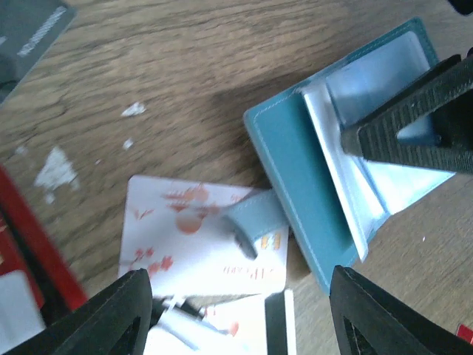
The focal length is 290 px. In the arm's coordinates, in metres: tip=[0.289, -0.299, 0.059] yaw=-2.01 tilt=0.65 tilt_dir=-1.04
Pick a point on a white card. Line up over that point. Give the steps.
White card: pixel (178, 238)
Spot straight below the gripper: (199, 260)
Gap right in the picture ~ -0.011 m
Gap up in the picture ~ 0.011 m
Picture right, in the arm's axes = (cos(yaw), sin(yaw)) = (cos(-2.01), sin(-2.01)) = (-0.425, -0.905)
Picture up, in the arm's axes = (-sin(yaw), cos(yaw)) = (0.905, -0.425)
Move = gap right * picture right + gap up * picture up = -0.011 * (-0.425, -0.905) + 0.011 * (0.905, -0.425) = (0.015, 0.005) m
New position = tip + move = (0.289, -0.299) + (0.015, 0.005) = (0.304, -0.294) m
Length of the move = sqrt(0.015**2 + 0.005**2) = 0.016 m
Lined up before moving (within 0.02 m)? 0.016 < 0.02, so yes
